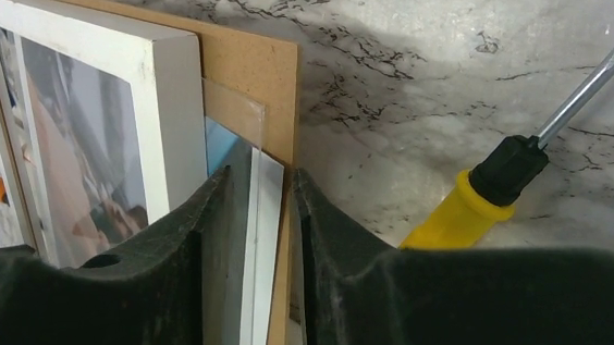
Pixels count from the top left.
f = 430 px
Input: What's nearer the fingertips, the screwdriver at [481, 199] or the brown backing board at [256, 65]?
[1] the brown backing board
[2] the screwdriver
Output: [1] the brown backing board
